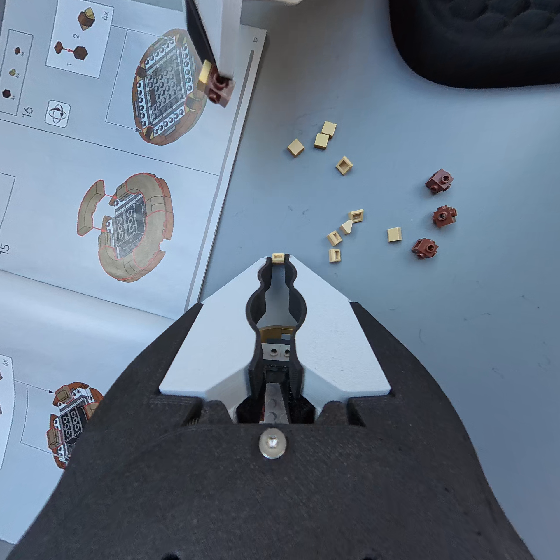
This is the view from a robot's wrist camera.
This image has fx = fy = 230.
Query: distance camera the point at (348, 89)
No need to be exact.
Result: 15cm
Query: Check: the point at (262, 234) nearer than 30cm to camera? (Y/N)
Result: Y
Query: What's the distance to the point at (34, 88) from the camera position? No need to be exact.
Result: 16cm
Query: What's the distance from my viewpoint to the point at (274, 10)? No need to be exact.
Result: 15cm
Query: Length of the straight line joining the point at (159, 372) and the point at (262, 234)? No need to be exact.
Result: 11cm
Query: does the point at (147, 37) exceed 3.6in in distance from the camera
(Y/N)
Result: Y
